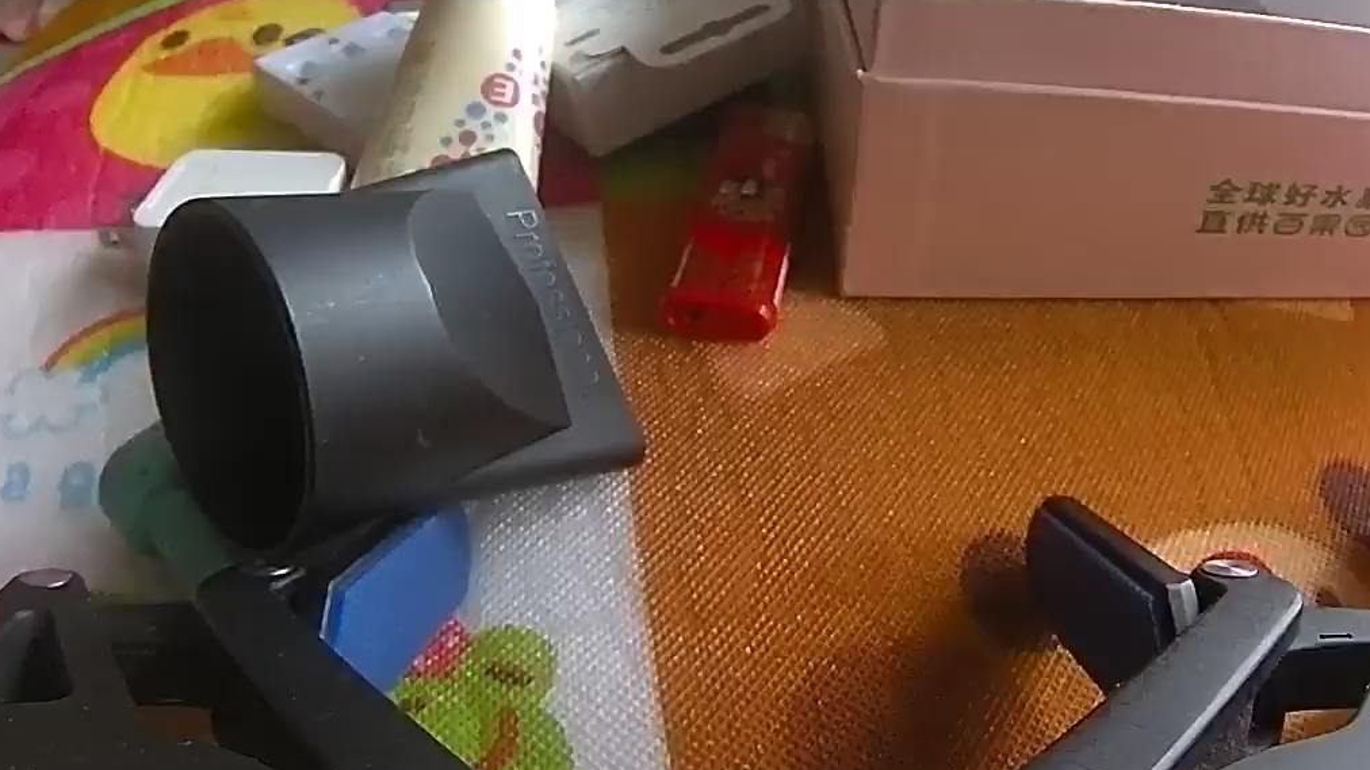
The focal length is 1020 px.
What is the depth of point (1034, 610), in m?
0.15
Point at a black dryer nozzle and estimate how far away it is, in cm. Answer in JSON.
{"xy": [374, 353], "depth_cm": 11.6}
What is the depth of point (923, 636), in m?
0.14
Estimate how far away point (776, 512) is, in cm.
16.5
